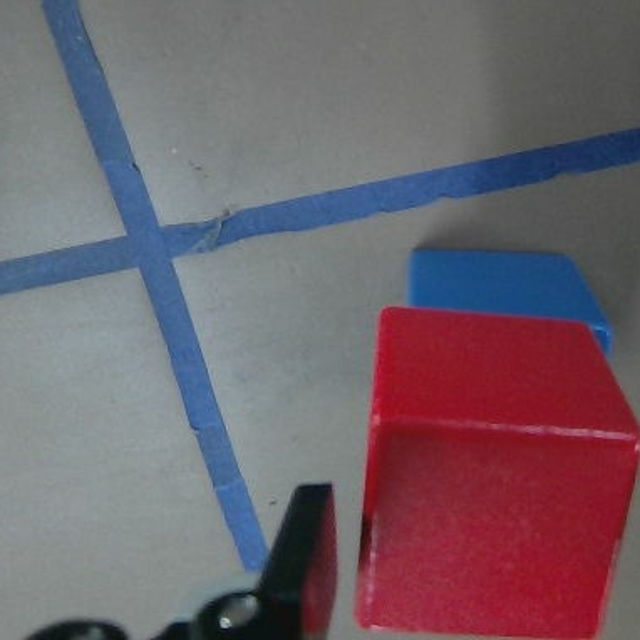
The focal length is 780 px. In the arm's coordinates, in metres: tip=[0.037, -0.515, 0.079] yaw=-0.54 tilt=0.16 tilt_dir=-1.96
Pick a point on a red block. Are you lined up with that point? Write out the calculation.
Red block: pixel (505, 431)
Spot straight below the gripper: (493, 518)
Offset right in the image ≈ 0.001 m
Offset up in the image ≈ 0.027 m
Image right, in the arm's axes = (cos(yaw), sin(yaw)) = (cos(-0.54), sin(-0.54)) = (0.858, -0.514)
Image up, in the arm's axes = (-sin(yaw), cos(yaw)) = (0.514, 0.858)
Move = offset right * image right + offset up * image up = 0.001 * (0.858, -0.514) + 0.027 * (0.514, 0.858) = (0.015, 0.023) m
Target = tip + move = (0.037, -0.515) + (0.015, 0.023) = (0.052, -0.492) m
Distance to move = sqrt(0.015^2 + 0.023^2) = 0.027 m
Lined up (within 0.02 m)? 0.027 >= 0.02, so no
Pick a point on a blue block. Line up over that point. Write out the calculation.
Blue block: pixel (511, 283)
Spot straight below the gripper: (493, 518)
Offset right in the image ≈ 0.010 m
Offset up in the image ≈ 0.029 m
Image right, in the arm's axes = (cos(yaw), sin(yaw)) = (cos(-0.54), sin(-0.54)) = (0.858, -0.514)
Image up, in the arm's axes = (-sin(yaw), cos(yaw)) = (0.514, 0.858)
Move = offset right * image right + offset up * image up = 0.010 * (0.858, -0.514) + 0.029 * (0.514, 0.858) = (0.023, 0.020) m
Target = tip + move = (0.037, -0.515) + (0.023, 0.020) = (0.060, -0.495) m
Distance to move = sqrt(0.023^2 + 0.020^2) = 0.030 m
Lined up already (within 0.02 m)? 0.030 >= 0.02, so no
